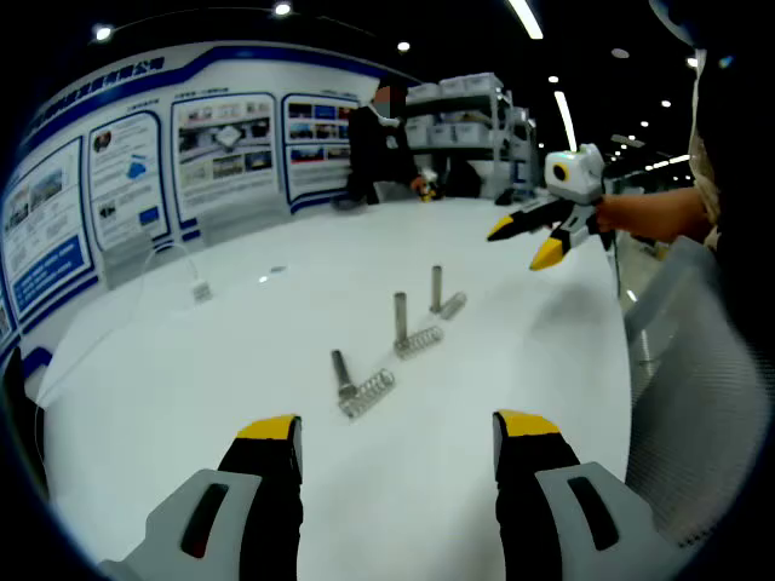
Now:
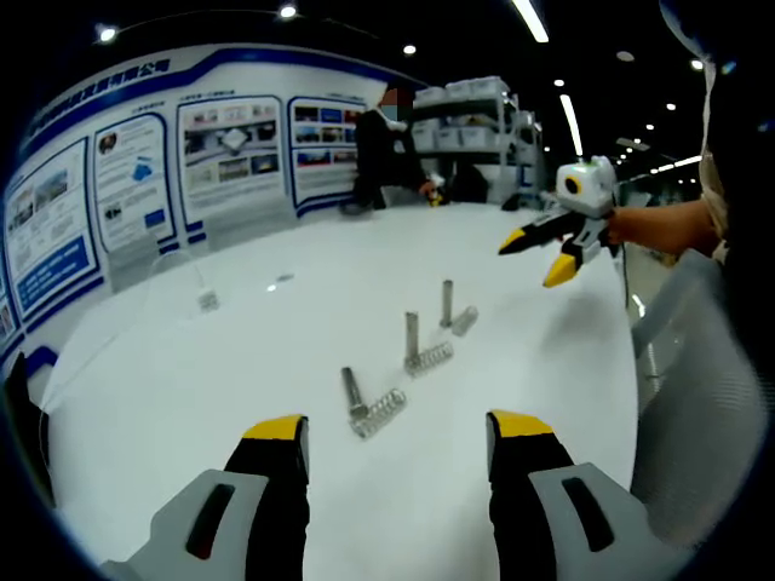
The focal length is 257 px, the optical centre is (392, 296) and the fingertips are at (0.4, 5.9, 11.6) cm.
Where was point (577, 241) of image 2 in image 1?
[564, 226]
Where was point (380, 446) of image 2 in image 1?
[369, 426]
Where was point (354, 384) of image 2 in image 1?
[343, 366]
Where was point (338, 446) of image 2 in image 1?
[328, 428]
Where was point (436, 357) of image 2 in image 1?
[425, 340]
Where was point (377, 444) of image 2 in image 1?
[365, 424]
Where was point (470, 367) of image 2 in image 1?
[459, 350]
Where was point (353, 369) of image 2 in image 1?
[342, 352]
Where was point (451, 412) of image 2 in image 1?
[440, 393]
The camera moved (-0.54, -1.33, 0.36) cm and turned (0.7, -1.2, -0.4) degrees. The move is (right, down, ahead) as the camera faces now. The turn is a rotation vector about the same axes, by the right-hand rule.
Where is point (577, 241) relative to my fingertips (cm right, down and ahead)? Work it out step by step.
In image 1: (564, 226)
Lens distortion: too large to triangulate
Depth by eye ~ 22.8 cm
Right of the camera ~ 20.6 cm
Down from the camera ~ -6.1 cm
Offset = (right, down, depth) - fingertips = (20.6, -6.1, 22.8) - (0.4, 5.9, 11.6) = (20.2, -12.0, 11.2) cm
Would closing now pinch that exact spot? no
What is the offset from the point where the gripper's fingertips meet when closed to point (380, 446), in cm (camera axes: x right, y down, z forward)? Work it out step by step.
In image 1: (369, 426)
Lens distortion: too large to triangulate
Depth by eye ~ 17.1 cm
Right of the camera ~ -0.9 cm
Down from the camera ~ 11.3 cm
Offset = (right, down, depth) - fingertips = (-0.9, 11.3, 17.1) - (0.4, 5.9, 11.6) = (-1.3, 5.4, 5.5) cm
Would closing now pinch that exact spot? no
